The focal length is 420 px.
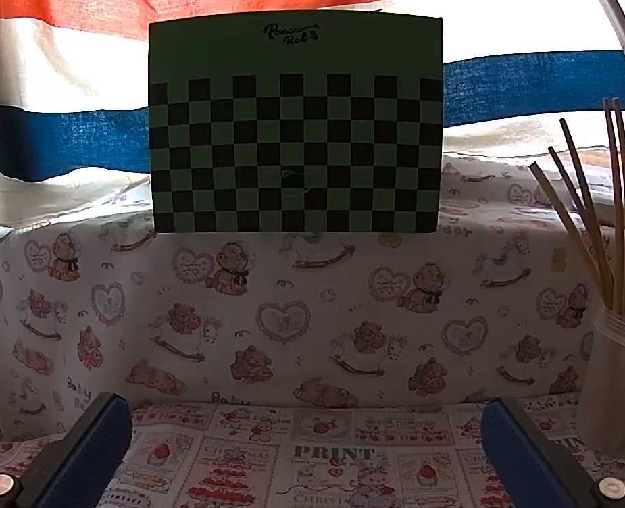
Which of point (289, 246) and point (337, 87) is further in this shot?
point (289, 246)

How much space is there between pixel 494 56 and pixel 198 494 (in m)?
0.428

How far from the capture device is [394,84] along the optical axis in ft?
0.710

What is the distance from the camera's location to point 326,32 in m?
0.207

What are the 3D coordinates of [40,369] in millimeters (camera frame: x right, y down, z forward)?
(-235, 97, 293)

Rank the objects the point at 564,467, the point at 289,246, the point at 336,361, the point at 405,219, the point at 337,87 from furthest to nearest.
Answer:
the point at 336,361 → the point at 289,246 → the point at 405,219 → the point at 337,87 → the point at 564,467

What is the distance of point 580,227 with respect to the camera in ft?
0.887

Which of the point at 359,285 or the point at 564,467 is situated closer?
the point at 564,467

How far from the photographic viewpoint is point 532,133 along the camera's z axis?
35.3cm

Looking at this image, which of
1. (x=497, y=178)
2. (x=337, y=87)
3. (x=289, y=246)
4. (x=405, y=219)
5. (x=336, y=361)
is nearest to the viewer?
(x=337, y=87)

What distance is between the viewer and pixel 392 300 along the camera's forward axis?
0.277 meters

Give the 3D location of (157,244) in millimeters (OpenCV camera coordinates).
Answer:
(-103, -7, 263)

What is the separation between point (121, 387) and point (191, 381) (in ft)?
0.191

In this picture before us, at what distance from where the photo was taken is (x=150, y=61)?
0.694 feet

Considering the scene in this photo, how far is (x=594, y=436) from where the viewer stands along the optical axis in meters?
0.228

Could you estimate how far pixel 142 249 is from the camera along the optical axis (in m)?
0.265

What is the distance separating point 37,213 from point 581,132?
1.651 ft

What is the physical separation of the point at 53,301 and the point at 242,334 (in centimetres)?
15.4

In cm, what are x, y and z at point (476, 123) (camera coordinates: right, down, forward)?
(15.4, -12.4, 35.7)

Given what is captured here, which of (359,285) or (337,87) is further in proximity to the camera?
(359,285)

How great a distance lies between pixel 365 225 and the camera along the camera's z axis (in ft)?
0.793

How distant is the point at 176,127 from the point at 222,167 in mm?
37

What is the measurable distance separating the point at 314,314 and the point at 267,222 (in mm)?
75
